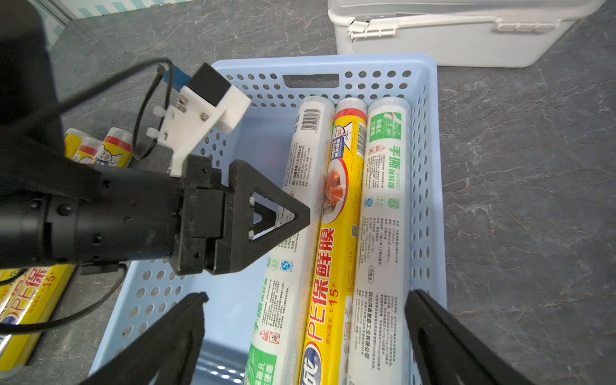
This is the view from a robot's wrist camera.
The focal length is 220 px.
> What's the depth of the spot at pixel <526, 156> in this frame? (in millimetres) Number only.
240
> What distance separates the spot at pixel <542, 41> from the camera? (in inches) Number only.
9.4
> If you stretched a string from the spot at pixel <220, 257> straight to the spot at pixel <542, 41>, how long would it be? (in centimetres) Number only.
38.6
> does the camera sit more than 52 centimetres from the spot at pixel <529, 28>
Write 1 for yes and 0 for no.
0
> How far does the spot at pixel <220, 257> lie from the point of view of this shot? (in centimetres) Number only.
13.2
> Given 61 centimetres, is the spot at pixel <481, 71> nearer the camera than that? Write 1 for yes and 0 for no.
1
